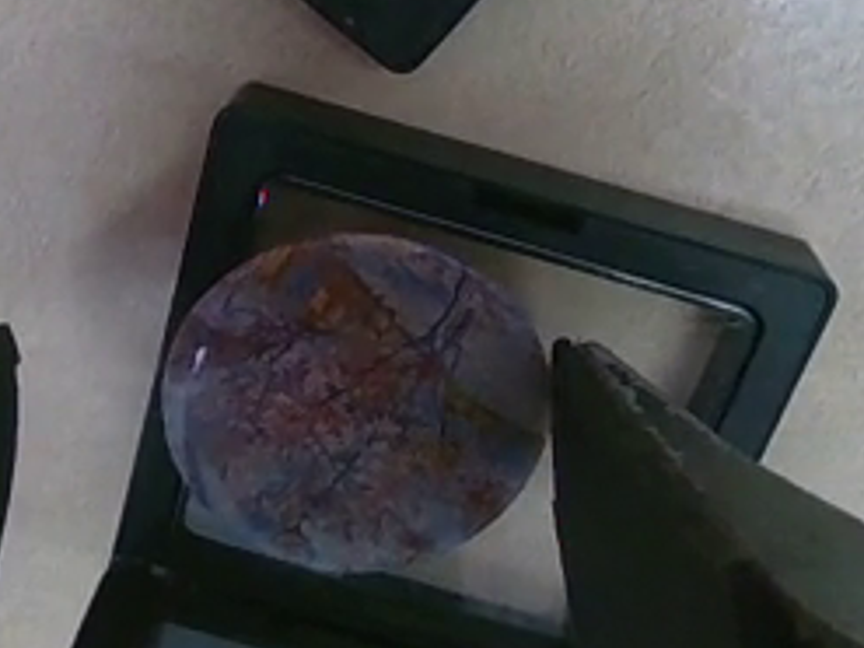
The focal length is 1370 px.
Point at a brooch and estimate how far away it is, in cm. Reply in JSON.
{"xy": [362, 415], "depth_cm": 14.0}
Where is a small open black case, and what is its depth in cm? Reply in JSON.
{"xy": [753, 302], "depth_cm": 15.0}
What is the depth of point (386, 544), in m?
0.142
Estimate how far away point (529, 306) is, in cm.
15.9
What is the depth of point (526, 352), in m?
0.141
